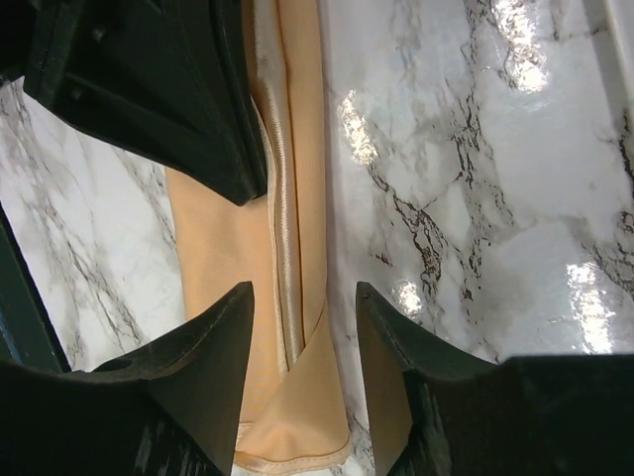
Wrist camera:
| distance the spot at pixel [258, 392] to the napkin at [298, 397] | 1.2 inches |
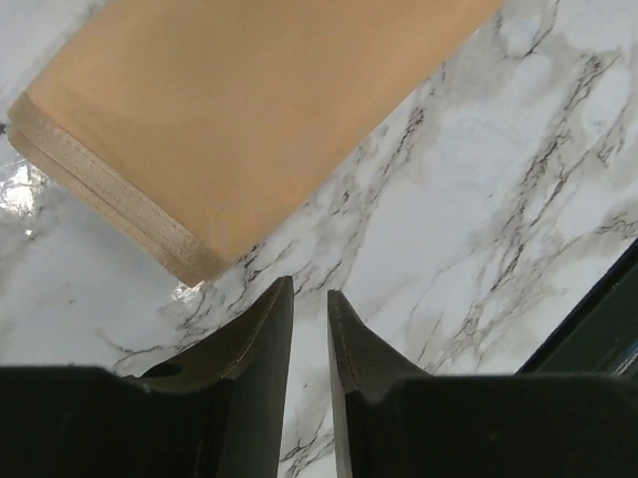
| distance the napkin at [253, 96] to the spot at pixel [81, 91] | 1.9 inches |
